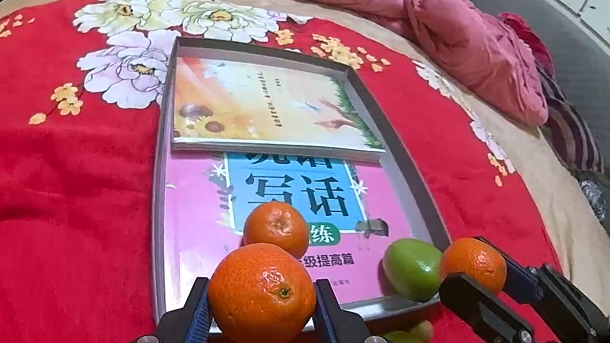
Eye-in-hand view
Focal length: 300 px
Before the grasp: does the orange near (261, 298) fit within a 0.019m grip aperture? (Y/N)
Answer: N
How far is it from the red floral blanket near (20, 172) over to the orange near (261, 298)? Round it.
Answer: Close to 0.22m.
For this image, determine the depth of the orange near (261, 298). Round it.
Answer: It's 0.09m away.
